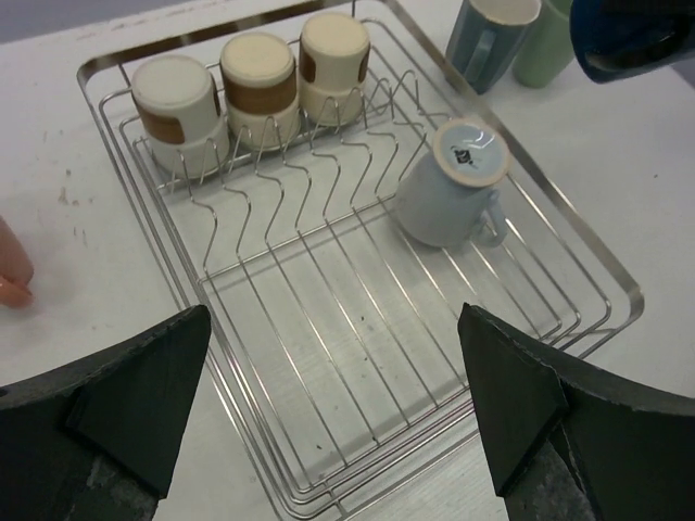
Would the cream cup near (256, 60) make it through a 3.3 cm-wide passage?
No
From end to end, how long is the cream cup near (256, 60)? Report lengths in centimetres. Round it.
The real-world length of the cream cup near (256, 60) comes to approximately 10 cm.
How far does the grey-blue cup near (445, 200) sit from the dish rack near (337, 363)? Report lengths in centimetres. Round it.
The distance of the dish rack near (337, 363) from the grey-blue cup near (445, 200) is about 17 cm.
